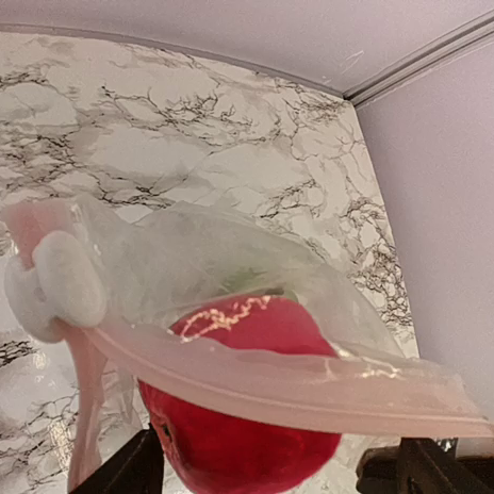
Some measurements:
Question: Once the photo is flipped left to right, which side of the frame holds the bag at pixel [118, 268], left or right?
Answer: right

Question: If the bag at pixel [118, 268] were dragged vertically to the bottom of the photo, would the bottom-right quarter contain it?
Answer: no

